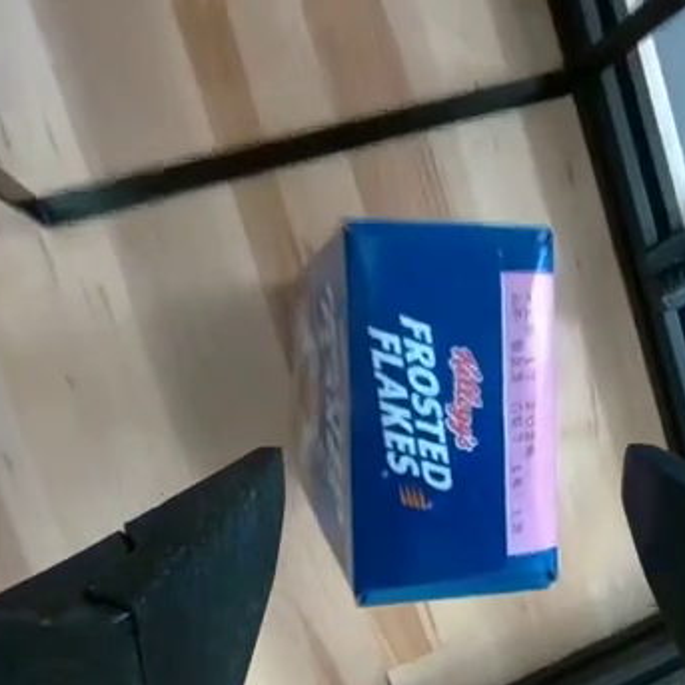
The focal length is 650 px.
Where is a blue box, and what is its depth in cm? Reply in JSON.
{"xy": [424, 292], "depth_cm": 11.9}
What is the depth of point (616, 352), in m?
0.271
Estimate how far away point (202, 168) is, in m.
0.226
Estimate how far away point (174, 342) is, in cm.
22.6
